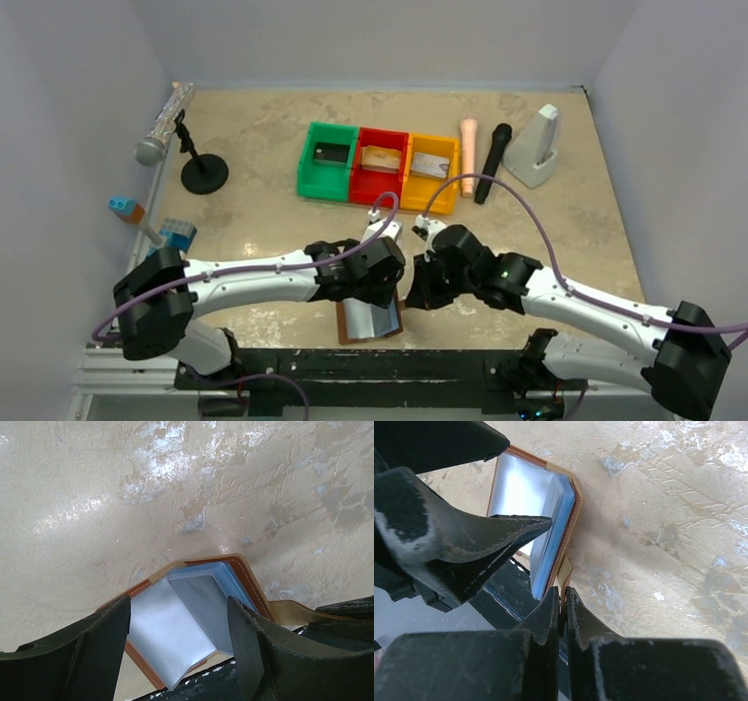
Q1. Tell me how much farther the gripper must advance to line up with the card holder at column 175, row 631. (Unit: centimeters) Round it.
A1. roughly 1 cm

